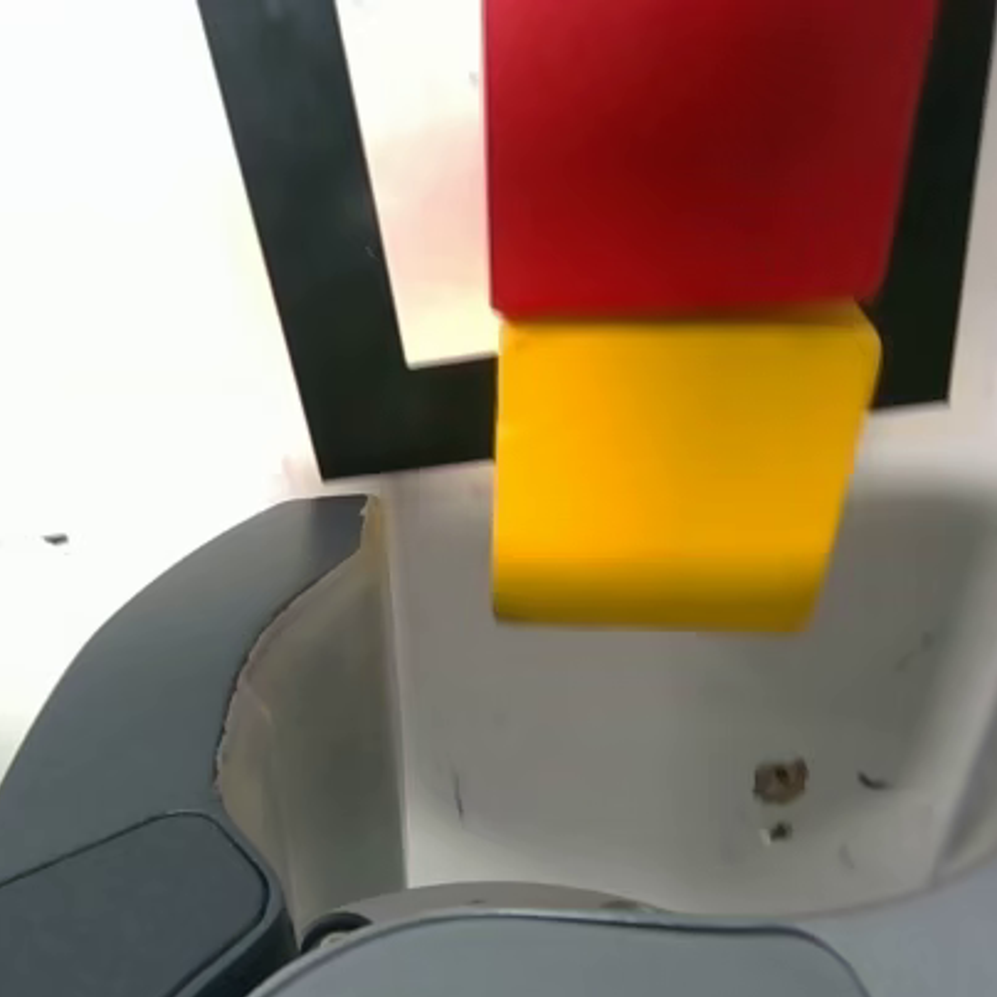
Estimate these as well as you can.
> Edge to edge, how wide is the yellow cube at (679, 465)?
40 mm
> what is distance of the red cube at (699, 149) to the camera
92 mm
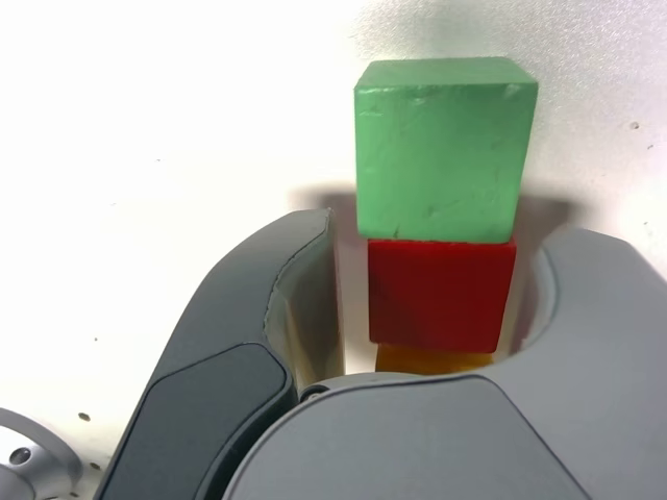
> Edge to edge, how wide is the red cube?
38 mm
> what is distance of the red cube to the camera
115 mm
